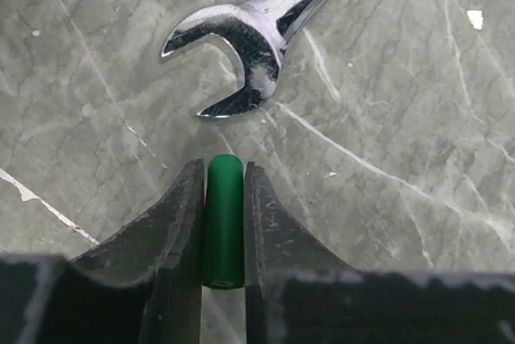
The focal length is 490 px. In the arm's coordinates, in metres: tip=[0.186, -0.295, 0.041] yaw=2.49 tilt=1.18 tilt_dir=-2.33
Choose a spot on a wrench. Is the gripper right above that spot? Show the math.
Wrench: pixel (256, 25)
Where the gripper would land: (214, 186)
Offset right in the image ≈ 0.012 m
Offset up in the image ≈ 0.060 m
Image right, in the arm's axes = (cos(yaw), sin(yaw)) = (cos(2.49), sin(2.49)) = (-0.795, 0.606)
Image up, in the arm's axes = (-sin(yaw), cos(yaw)) = (-0.606, -0.795)
Move = offset right × image right + offset up × image up = 0.012 × (-0.795, 0.606) + 0.060 × (-0.606, -0.795) = (-0.046, -0.040) m
New position = tip + move = (0.186, -0.295) + (-0.046, -0.040) = (0.140, -0.335) m
Length of the move = √((-0.046)² + (-0.040)²) = 0.061 m
Lined up (within 0.02 m)? 0.061 ≥ 0.02, so no
